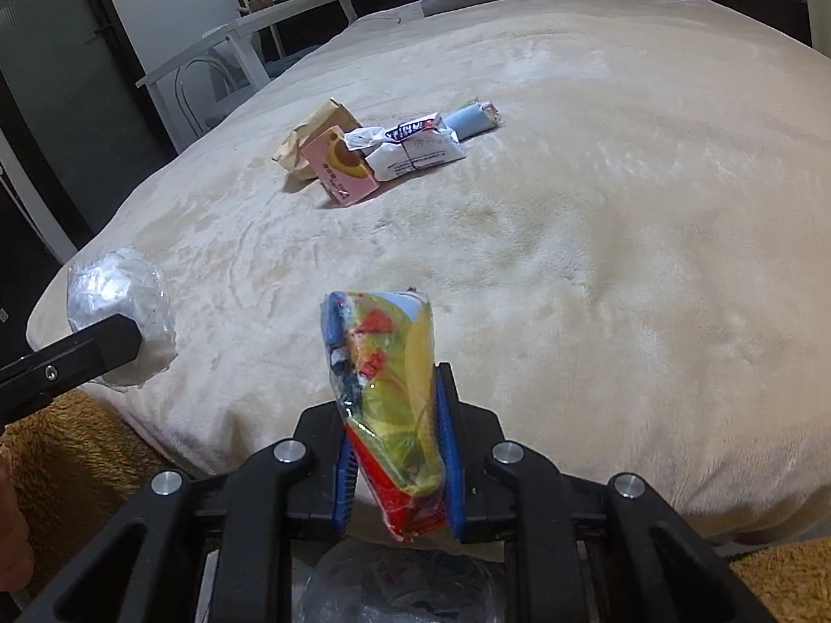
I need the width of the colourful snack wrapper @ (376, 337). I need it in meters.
0.020m
